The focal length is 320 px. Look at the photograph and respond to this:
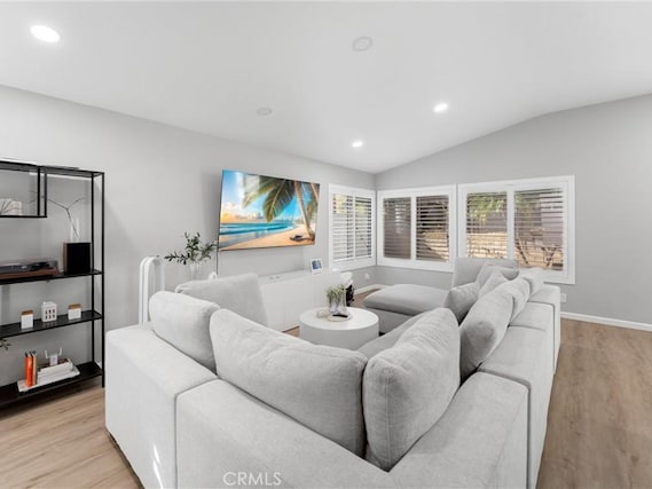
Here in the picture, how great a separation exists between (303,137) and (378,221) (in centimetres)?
283

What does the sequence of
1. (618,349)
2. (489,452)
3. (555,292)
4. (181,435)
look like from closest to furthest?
(489,452) → (181,435) → (555,292) → (618,349)

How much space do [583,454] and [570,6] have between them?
9.86ft

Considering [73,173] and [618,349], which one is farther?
[618,349]

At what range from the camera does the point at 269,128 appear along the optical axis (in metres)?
3.70

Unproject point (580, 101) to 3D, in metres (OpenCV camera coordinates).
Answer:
(3.20, -1.80, 4.23)

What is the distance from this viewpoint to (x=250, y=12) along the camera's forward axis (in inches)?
79.7

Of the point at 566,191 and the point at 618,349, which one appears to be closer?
the point at 618,349

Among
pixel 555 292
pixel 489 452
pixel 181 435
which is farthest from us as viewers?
pixel 555 292

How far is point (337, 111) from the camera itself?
3574 mm

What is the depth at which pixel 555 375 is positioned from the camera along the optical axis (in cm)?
288

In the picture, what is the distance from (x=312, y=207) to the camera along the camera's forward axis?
4.80 metres

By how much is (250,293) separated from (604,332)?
424 cm

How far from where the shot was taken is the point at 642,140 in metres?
4.07

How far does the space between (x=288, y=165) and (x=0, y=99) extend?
2981 mm

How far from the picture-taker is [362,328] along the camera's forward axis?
267 cm

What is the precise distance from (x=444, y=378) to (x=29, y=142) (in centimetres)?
322

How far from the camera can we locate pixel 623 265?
4217 millimetres

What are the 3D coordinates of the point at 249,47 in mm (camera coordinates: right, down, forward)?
(-562, -1434, 2335)

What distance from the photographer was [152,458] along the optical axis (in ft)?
4.35

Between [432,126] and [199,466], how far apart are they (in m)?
4.52

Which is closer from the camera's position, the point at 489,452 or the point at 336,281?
the point at 489,452

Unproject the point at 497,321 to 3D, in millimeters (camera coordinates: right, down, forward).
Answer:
(768, 345, 1488)
